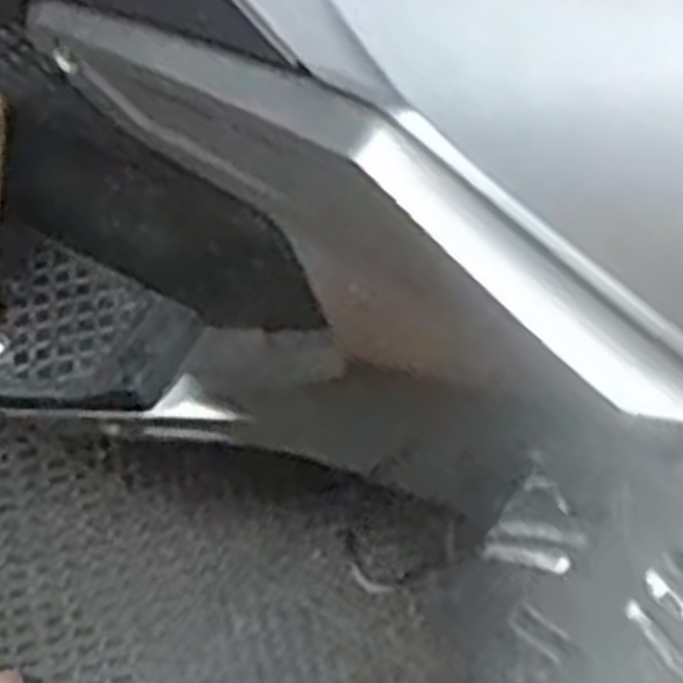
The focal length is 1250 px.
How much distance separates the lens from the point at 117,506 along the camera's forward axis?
91.8 centimetres

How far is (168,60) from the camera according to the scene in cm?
47.7

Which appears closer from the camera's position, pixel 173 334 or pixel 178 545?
pixel 173 334

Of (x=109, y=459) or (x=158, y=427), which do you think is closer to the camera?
(x=158, y=427)

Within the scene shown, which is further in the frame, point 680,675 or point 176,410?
point 176,410

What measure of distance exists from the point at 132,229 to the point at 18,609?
0.35m

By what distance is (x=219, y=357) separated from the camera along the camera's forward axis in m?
0.63

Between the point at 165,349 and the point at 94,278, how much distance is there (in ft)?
0.22

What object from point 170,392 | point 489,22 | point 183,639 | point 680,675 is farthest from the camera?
point 183,639

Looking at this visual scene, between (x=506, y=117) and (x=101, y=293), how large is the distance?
33.9 centimetres

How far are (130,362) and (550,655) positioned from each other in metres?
0.47

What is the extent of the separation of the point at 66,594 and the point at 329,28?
59.5 cm

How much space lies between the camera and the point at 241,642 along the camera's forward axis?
874 mm

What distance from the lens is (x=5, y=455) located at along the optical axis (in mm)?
924

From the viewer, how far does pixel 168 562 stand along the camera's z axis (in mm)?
901

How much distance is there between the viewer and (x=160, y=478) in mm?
925

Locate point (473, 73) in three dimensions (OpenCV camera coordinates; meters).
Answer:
(0.041, -0.083, 0.382)

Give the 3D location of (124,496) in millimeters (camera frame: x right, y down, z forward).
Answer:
(-158, 111, 919)

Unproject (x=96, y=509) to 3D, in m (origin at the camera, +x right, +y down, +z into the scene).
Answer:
(-0.177, 0.120, 0.915)

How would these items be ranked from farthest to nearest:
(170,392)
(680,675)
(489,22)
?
(170,392) → (489,22) → (680,675)

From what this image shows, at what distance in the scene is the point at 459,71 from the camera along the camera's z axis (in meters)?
0.38

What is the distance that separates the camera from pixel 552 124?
379 mm

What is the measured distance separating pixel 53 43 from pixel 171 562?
472 mm
